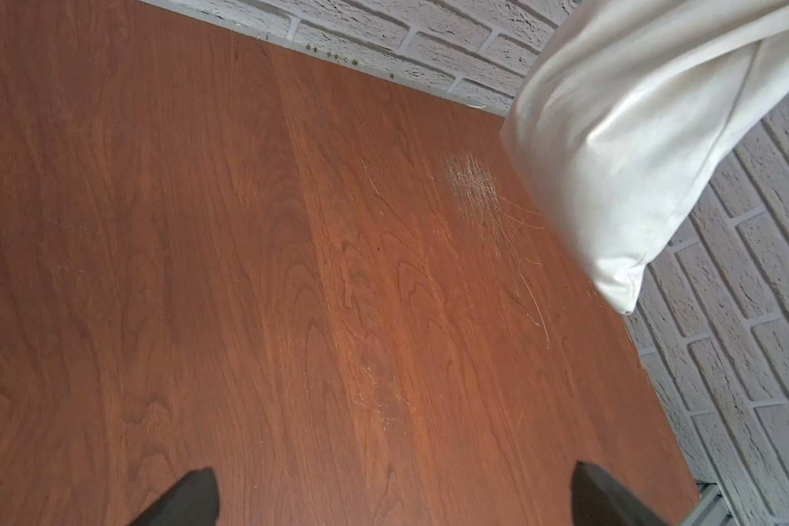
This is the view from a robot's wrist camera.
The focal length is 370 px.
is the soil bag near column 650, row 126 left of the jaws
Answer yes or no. No
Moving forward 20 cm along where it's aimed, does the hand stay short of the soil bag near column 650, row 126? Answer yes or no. No
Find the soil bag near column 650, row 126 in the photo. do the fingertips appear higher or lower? Lower
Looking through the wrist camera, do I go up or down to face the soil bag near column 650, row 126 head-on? Up
